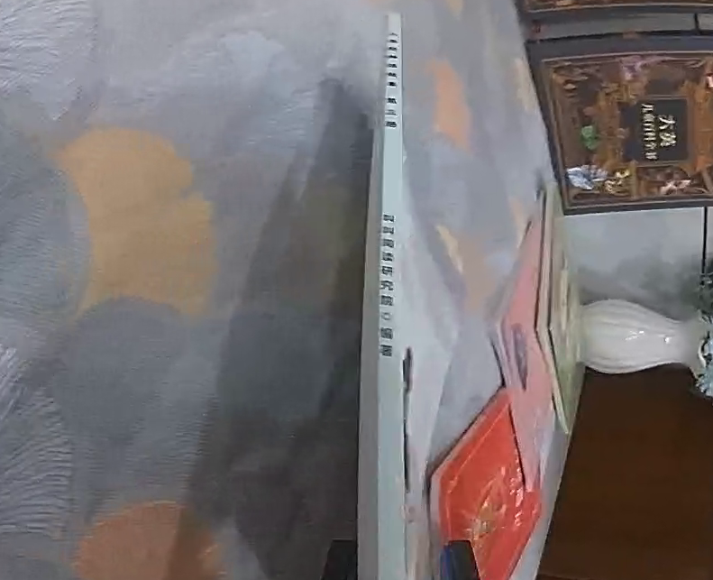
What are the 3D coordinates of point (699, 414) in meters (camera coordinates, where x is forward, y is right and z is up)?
(0.611, 0.444, -0.143)

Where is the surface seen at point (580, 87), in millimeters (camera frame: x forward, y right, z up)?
(470, 201, 200)

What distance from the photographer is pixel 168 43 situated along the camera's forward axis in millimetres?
131

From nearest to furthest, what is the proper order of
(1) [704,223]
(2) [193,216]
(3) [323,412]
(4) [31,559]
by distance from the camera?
(4) [31,559] < (2) [193,216] < (3) [323,412] < (1) [704,223]

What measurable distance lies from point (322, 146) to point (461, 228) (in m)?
0.130

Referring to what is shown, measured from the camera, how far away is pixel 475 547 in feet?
1.001

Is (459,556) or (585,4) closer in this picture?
(459,556)

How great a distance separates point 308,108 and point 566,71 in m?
0.378

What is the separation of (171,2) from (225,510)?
0.142m

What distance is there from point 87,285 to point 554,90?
477 millimetres

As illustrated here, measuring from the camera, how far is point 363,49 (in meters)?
0.214

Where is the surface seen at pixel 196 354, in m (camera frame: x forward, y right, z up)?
(0.141, -0.042, -0.016)

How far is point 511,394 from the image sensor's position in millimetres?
370

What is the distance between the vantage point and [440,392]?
0.889ft

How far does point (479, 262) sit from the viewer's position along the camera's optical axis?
0.322 metres

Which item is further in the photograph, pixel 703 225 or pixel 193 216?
pixel 703 225

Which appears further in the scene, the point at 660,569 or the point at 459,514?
the point at 660,569

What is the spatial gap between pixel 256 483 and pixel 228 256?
67 mm

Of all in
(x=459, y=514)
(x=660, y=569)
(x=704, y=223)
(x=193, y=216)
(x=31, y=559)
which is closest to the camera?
(x=31, y=559)

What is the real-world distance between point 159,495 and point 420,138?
19.5cm

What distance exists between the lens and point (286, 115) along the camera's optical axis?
0.570ft

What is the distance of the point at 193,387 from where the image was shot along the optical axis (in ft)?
0.455

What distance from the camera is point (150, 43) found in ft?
0.414
